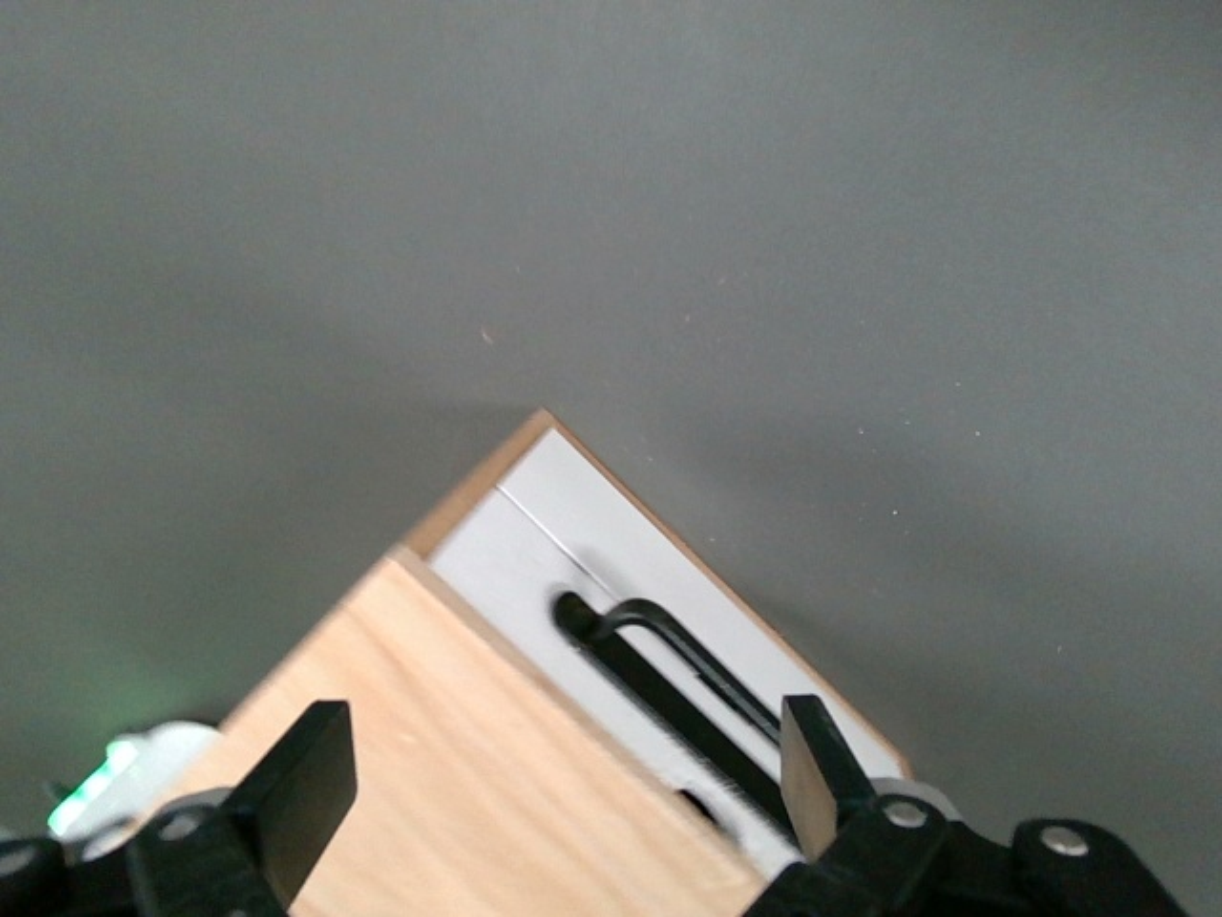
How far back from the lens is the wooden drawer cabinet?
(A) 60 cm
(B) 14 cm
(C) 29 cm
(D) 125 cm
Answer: C
